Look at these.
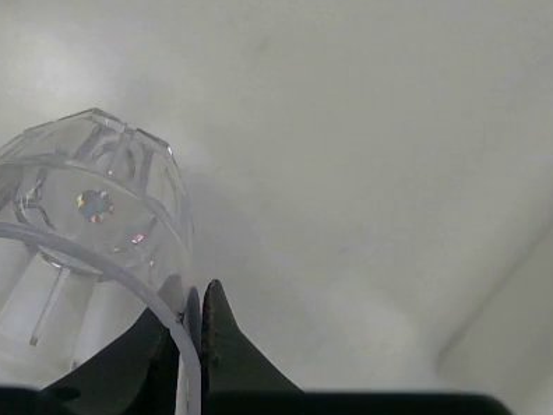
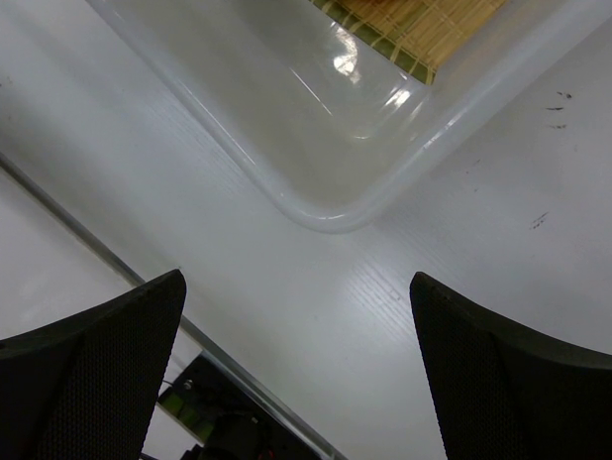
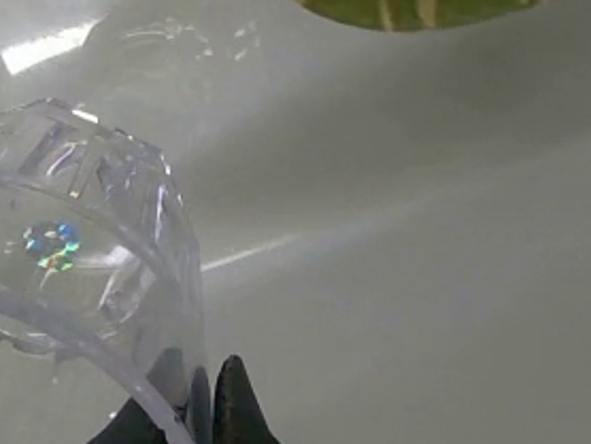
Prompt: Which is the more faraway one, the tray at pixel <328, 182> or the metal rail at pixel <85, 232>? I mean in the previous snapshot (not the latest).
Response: metal rail

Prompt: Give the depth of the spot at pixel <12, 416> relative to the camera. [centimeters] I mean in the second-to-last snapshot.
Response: 6.6

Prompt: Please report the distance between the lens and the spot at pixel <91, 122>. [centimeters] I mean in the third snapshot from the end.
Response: 32.5

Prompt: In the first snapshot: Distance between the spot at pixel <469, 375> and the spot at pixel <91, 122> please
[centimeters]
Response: 29.1

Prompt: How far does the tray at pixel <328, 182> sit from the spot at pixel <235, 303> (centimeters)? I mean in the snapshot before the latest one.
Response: 22.2

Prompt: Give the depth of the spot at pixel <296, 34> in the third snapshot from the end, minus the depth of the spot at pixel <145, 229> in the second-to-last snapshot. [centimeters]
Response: -6.6

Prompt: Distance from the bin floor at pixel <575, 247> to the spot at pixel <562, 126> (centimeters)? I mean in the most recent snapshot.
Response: 3.5

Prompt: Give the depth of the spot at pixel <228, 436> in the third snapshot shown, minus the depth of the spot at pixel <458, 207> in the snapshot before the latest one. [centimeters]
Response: -22.6

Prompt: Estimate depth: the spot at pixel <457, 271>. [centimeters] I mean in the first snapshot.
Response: 41.1

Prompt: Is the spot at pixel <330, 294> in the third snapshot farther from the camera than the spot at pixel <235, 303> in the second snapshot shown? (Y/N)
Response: N.

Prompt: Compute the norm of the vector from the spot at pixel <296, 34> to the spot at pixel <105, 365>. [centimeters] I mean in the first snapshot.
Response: 30.5

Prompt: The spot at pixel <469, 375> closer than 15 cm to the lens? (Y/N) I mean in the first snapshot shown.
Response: N.

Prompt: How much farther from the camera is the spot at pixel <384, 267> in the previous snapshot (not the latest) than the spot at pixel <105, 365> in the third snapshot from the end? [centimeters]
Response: 27.9

